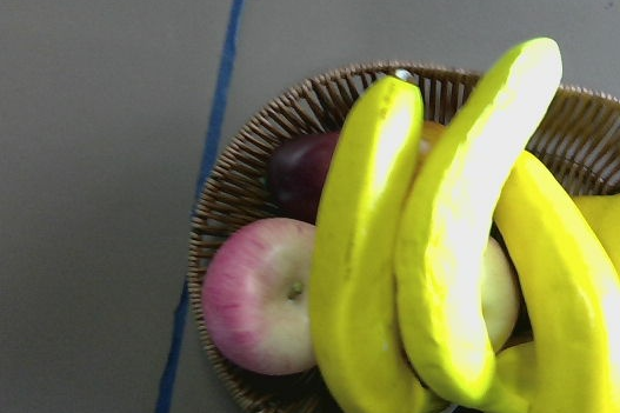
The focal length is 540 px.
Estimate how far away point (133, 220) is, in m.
0.375
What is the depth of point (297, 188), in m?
0.302
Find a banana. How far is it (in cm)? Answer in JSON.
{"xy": [445, 220], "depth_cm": 23.6}
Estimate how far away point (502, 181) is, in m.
0.255
